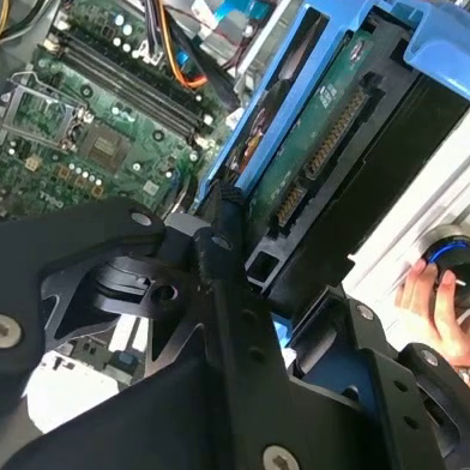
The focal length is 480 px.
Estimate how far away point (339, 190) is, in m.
0.121
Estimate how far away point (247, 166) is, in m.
0.160
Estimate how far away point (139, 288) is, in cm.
10.9
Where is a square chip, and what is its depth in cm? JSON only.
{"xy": [103, 146], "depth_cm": 45.9}
